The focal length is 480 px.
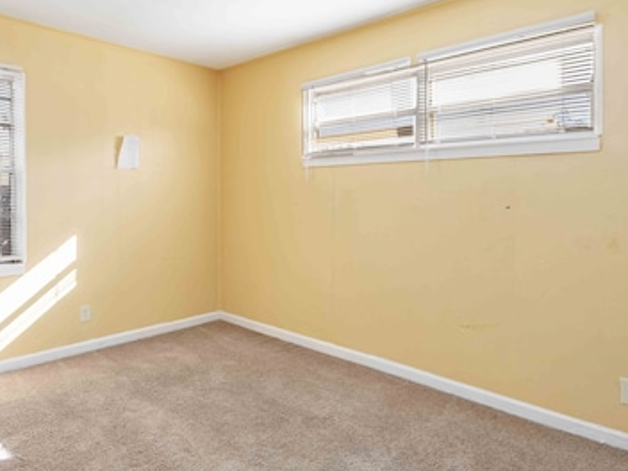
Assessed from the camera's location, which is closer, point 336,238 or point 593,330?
point 593,330

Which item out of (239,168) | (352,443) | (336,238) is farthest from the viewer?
(239,168)

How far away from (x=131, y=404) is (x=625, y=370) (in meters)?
2.66

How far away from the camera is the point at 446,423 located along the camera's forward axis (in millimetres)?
2846

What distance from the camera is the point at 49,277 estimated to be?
3.48m

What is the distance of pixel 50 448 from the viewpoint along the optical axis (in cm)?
234

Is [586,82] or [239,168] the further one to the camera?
[239,168]

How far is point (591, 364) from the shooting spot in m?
2.74

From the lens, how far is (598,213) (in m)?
2.67

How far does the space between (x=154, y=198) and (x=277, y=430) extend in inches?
93.9

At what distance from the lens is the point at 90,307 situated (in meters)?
3.76

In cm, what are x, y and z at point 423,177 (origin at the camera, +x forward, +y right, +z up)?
(330, 70, 39)

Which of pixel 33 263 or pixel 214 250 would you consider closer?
pixel 33 263

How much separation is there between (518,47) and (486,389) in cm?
202

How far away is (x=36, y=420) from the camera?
2612 millimetres

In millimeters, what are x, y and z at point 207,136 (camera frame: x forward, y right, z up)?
(4584, -1056, 973)

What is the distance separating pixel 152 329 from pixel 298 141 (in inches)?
82.2

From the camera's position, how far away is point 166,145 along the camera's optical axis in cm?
424

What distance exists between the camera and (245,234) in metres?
4.53

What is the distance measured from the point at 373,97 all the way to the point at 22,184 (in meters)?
2.64

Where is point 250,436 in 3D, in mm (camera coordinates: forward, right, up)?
(2602, -353, -1052)

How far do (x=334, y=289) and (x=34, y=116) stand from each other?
2.62m

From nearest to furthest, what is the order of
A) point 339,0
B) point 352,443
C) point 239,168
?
point 352,443 < point 339,0 < point 239,168
